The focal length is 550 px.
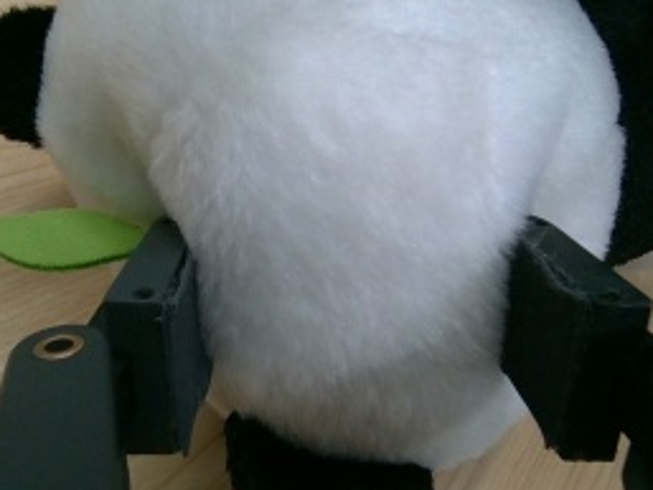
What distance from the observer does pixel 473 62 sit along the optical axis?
0.272ft

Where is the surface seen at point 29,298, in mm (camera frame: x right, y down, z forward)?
(-79, 14, 141)

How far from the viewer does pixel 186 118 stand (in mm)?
81

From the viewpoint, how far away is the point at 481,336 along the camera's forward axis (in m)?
0.084

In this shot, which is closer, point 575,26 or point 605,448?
point 605,448

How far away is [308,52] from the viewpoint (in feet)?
0.257

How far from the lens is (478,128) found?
0.082m

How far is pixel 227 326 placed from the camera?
85mm

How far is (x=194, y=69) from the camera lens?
0.081 m

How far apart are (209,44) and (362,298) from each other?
4.4 centimetres

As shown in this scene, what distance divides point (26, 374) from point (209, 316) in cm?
3.1

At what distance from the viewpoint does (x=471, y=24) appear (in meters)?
0.084

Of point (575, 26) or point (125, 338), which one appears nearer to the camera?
point (125, 338)

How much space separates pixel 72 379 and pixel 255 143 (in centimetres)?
3.9

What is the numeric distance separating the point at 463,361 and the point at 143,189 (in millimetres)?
62

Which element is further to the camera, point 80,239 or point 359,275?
point 80,239

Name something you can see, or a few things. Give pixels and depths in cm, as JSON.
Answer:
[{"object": "plush panda", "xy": [364, 191], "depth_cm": 7.7}]

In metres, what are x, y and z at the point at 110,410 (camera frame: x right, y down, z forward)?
(-0.023, 0.017, 0.056)
